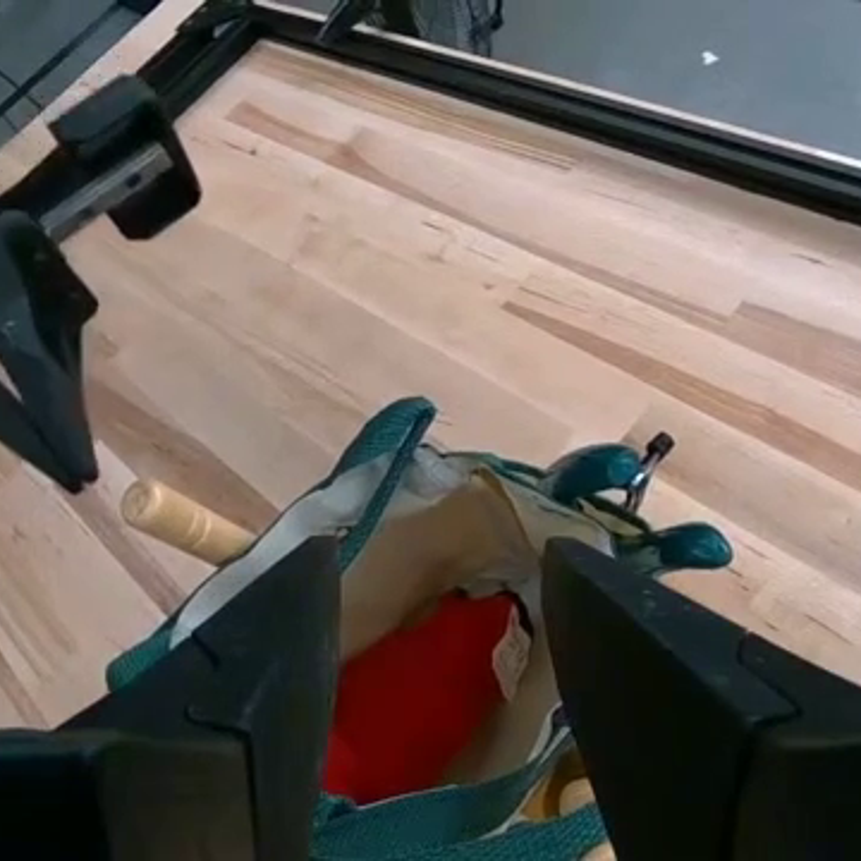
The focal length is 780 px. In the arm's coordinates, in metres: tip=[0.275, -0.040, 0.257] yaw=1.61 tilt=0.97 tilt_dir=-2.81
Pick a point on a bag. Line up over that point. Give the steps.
Bag: at (443, 517)
Where the gripper would land: (660, 790)
Offset right in the picture ≈ -0.049 m
Offset up in the picture ≈ 0.080 m
Picture right, in the arm's axes = (cos(yaw), sin(yaw)) = (cos(1.61), sin(1.61)) = (-0.039, 0.999)
Picture up, in the arm's axes = (-sin(yaw), cos(yaw)) = (-0.999, -0.039)
Move = offset right · picture right + offset up · picture up = -0.049 · (-0.039, 0.999) + 0.080 · (-0.999, -0.039) = (-0.078, -0.052) m
Target = tip + move = (0.275, -0.040) + (-0.078, -0.052) = (0.197, -0.092) m
Length of the move = √((-0.078)² + (-0.052)²) = 0.094 m
Lined up already (within 0.02 m)? 0.094 ≥ 0.02, so no
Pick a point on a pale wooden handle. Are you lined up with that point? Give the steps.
Pale wooden handle: at (166, 515)
Where the gripper would land: (660, 790)
Offset right in the picture ≈ -0.131 m
Offset up in the picture ≈ 0.072 m
Picture right, in the arm's axes = (cos(yaw), sin(yaw)) = (cos(1.61), sin(1.61)) = (-0.039, 0.999)
Picture up, in the arm's axes = (-sin(yaw), cos(yaw)) = (-0.999, -0.039)
Move = offset right · picture right + offset up · picture up = -0.131 · (-0.039, 0.999) + 0.072 · (-0.999, -0.039) = (-0.067, -0.134) m
Target = tip + move = (0.275, -0.040) + (-0.067, -0.134) = (0.208, -0.174) m
Length of the move = √((-0.067)² + (-0.134)²) = 0.150 m
Lined up (within 0.02 m)? 0.150 ≥ 0.02, so no
